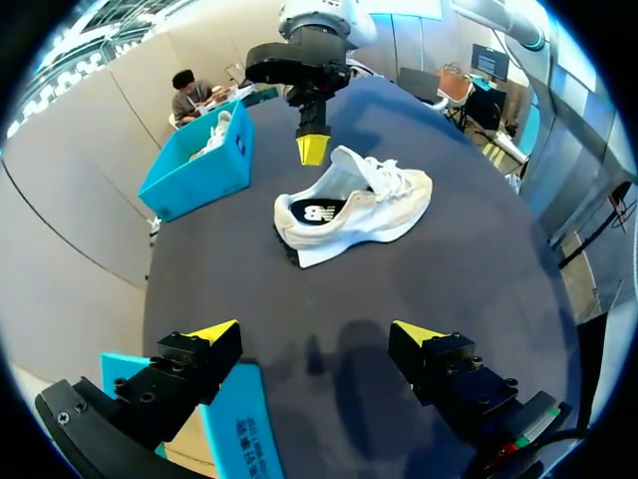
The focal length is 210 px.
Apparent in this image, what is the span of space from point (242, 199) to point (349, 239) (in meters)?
0.295

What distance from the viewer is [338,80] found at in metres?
0.179

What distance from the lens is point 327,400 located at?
24.3 centimetres

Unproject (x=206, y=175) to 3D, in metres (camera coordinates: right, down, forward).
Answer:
(-0.262, -0.165, 0.433)

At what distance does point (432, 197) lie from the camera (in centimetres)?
37.5

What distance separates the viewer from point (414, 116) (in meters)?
0.540

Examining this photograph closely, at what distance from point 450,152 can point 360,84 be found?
2.017 ft

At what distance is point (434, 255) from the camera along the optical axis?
31.7cm

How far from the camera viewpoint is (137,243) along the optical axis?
4.486ft

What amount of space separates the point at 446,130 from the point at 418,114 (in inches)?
4.76

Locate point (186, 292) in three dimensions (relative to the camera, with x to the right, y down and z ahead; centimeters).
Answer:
(-28.0, 10.4, 38.4)

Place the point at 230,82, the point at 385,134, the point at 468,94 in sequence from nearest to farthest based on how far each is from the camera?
the point at 385,134 → the point at 468,94 → the point at 230,82

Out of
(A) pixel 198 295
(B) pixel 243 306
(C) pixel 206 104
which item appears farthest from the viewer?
(C) pixel 206 104

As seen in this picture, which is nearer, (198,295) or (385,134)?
(198,295)

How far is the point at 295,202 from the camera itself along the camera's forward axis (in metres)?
0.316

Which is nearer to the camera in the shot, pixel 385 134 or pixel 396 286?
pixel 396 286

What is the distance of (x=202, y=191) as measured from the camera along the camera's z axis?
46.9 cm

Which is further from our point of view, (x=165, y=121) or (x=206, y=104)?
(x=165, y=121)

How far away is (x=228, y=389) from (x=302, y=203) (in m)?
0.281

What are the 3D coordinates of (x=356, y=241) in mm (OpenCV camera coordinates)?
(65, -5, 348)

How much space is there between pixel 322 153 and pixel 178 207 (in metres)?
0.466

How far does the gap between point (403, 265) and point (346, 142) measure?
14.59 inches

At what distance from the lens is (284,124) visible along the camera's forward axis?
0.644 meters
